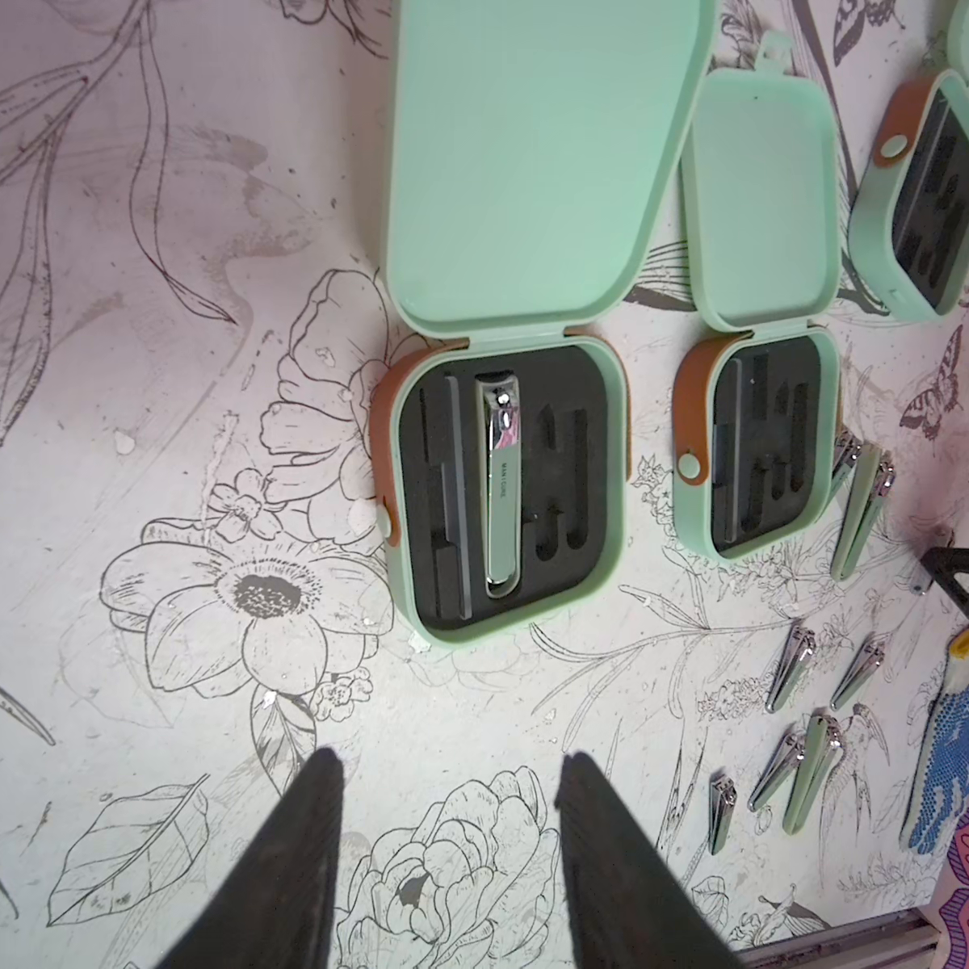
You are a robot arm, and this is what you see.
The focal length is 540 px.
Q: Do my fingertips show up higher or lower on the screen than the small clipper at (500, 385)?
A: Lower
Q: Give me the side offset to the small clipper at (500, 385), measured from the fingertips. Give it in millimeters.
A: Right 17 millimeters
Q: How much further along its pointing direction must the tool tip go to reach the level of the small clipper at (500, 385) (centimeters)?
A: 13.3 centimeters
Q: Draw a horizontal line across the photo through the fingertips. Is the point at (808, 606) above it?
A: Yes
